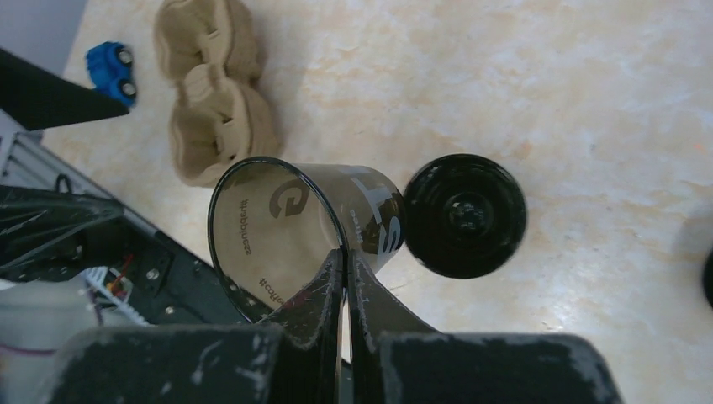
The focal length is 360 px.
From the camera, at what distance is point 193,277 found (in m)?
0.475

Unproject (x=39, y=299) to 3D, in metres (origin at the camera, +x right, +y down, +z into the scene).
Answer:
(-0.509, 0.152, 0.577)

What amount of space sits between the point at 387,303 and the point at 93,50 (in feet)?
1.993

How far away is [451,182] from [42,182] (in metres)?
0.667

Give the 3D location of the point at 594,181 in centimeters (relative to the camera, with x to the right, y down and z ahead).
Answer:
(21.1, -2.1, 32.1)

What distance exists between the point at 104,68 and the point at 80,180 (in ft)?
0.598

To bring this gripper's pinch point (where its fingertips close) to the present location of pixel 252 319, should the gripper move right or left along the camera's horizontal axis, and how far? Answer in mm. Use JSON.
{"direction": "left", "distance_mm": 48}

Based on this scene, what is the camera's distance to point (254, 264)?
197 mm

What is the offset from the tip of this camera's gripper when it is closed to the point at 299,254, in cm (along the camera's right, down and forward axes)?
(-3.0, 0.9, 6.8)

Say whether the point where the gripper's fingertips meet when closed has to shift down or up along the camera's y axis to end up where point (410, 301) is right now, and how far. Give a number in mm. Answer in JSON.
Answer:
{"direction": "down", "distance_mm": 80}

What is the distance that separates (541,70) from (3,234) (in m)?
0.428

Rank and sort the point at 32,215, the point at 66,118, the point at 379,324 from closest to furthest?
1. the point at 379,324
2. the point at 32,215
3. the point at 66,118

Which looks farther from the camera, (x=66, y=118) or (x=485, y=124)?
(x=485, y=124)

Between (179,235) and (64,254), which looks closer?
(64,254)

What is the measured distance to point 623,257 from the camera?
1.022ft

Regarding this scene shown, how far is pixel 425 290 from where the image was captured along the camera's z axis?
371mm

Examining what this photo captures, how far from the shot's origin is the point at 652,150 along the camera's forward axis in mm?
306

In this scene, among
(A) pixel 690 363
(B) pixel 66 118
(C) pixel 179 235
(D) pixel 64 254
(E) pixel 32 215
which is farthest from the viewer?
(C) pixel 179 235

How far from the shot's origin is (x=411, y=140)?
14.94 inches

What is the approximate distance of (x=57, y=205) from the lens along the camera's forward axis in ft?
0.712

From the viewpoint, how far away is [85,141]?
561 millimetres

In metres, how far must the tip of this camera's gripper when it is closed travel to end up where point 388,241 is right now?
0.054

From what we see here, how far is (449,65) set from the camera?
368mm

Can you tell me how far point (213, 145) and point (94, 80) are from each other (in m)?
0.248

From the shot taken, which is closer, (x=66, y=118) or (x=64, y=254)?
(x=66, y=118)

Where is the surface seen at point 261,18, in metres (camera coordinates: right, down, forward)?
(-0.119, -0.231, 0.450)

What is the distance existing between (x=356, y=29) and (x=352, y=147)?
0.437 feet
